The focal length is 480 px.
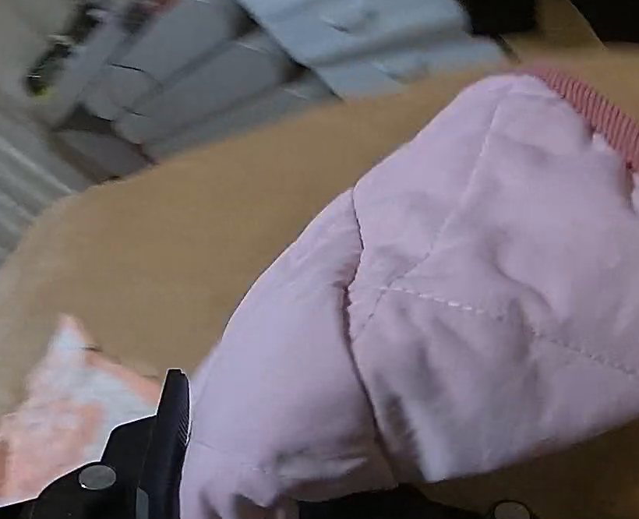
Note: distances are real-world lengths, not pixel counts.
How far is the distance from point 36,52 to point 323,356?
10.024 ft

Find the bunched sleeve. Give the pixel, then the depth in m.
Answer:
(508, 303), 0.068 m

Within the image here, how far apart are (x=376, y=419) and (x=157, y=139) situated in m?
2.038

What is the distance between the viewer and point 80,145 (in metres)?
2.479

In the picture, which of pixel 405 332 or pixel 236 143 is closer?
pixel 405 332

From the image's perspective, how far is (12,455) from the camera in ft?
1.251

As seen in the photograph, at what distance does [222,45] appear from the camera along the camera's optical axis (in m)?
1.235

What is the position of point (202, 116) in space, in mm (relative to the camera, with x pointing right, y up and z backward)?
(-401, 508, -1597)

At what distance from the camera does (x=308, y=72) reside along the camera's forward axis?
50.06 inches

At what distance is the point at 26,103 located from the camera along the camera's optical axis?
7.504 ft

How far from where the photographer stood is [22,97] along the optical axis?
2.277 metres

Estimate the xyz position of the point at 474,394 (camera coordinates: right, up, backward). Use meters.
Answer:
(0.024, -0.020, -0.067)

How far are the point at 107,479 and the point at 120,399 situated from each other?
0.261m

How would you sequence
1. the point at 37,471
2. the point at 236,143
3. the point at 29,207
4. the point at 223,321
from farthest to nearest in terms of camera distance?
the point at 29,207
the point at 236,143
the point at 37,471
the point at 223,321

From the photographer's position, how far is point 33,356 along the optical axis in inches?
20.34

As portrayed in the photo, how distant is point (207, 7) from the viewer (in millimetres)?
1122

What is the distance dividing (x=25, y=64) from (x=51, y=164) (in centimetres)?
67.4

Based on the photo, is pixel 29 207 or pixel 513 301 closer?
pixel 513 301
